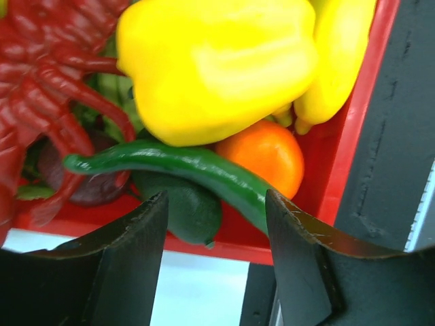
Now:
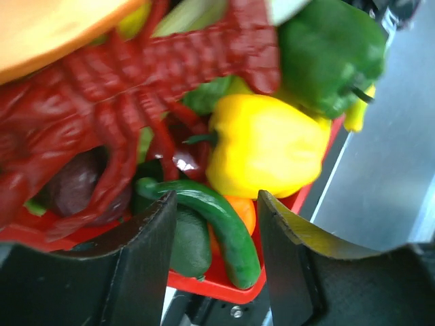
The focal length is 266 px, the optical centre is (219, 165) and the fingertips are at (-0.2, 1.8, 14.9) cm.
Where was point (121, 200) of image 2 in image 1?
[108, 179]
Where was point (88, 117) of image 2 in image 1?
[7, 111]
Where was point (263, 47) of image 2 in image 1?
out of view
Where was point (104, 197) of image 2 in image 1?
[70, 179]
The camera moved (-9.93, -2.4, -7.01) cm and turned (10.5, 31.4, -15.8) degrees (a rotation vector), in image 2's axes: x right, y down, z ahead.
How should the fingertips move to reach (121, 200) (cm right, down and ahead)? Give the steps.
In image 1: (108, 179)
Lens distortion: small
Corrected for the turn = (108, 179) rotated by (-10.5, -31.4, 15.8) degrees = (-160, 174)
Shift in x = -160 - 121 = -281 px
Pixels from centre = -160 - 219 = -379 px
Depth = (focal length * move right - pixels from centre * move ahead) / shift = (266 * (-9.93) - (-379) * (-7.01)) / (-281) = (-2641.38 - 2656.79) / (-281) = -5298.17 / (-281) = 18.9 cm
Right of the camera = (x - centre x) * depth / focal length = (121 - 219) * 18.9 / 266 = -7.0 cm
Down from the camera = (y - centre y) * depth / focal length = (200 - 165) * 18.9 / 266 = 2.5 cm
From the fingertips = (right, down, depth) - fingertips = (-7.0, 2.5, 18.9) - (-0.2, 1.8, 14.9) = (-6.8, 0.7, 4.0) cm
Between the fingers? no
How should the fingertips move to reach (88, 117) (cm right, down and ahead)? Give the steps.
In image 1: (7, 111)
Lens distortion: small
Corrected for the turn = (7, 111) rotated by (-10.5, -31.4, 15.8) degrees = (-390, -15)
Shift in x = -390 - 88 = -478 px
Pixels from centre = -390 - 219 = -609 px
Depth = (focal length * move right - pixels from centre * move ahead) / shift = (266 * (-9.93) - (-609) * (-7.01)) / (-478) = (-2641.38 - 4269.09) / (-478) = -6910.47 / (-478) = 14.5 cm
Right of the camera = (x - centre x) * depth / focal length = (88 - 219) * 14.5 / 266 = -7.1 cm
Down from the camera = (y - centre y) * depth / focal length = (117 - 165) * 14.5 / 266 = -2.6 cm
From the fingertips = (right, down, depth) - fingertips = (-7.1, -2.6, 14.5) - (-0.2, 1.8, 14.9) = (-6.9, -4.4, -0.4) cm
Between the fingers? no
